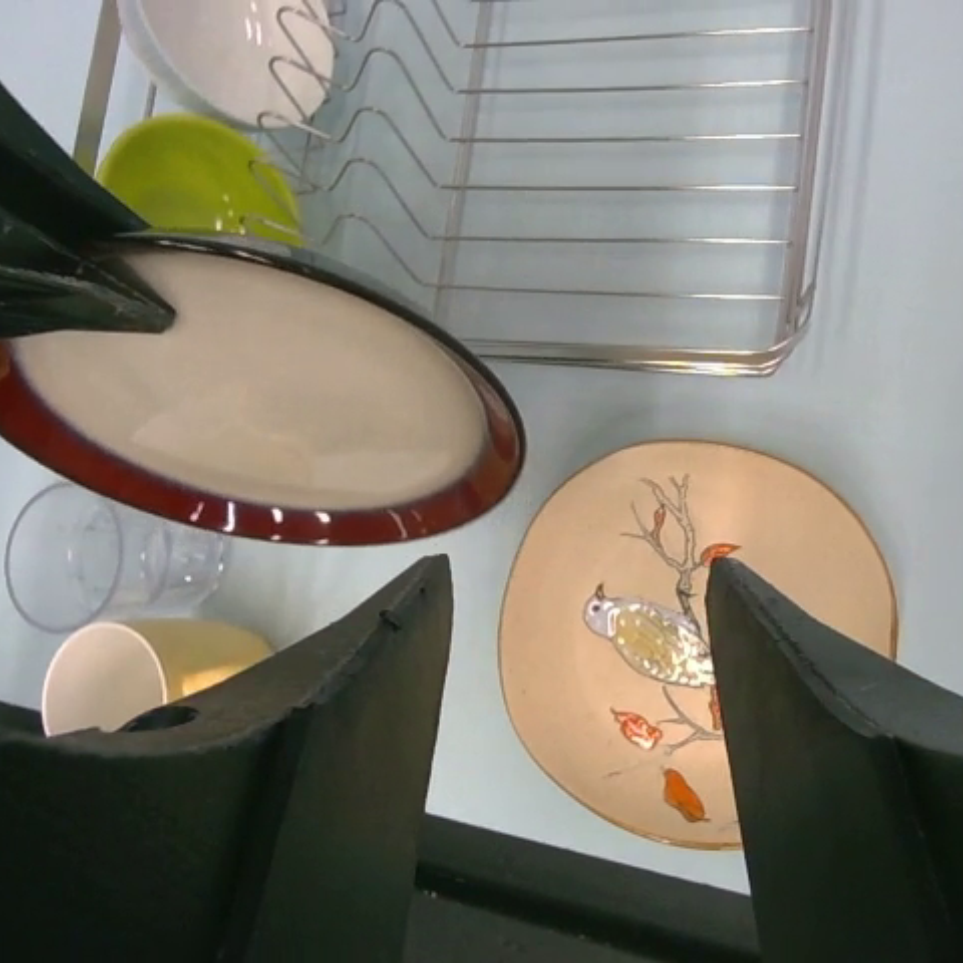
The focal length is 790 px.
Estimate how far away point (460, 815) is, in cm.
44.5
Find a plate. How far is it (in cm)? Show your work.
Pixel: (612, 703)
Edge pixels: (556, 780), (806, 474)
Span in the image = sqrt((806 - 556)^2 + (780 - 474)^2) = 395 px
Real span ≈ 20.4 cm
Distance = focal length * real span / span in the image = 790 * 20.4 / 395 = 40.8 cm
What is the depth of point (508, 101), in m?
0.48
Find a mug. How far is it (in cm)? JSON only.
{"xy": [115, 671], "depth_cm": 41.3}
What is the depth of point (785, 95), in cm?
43.1
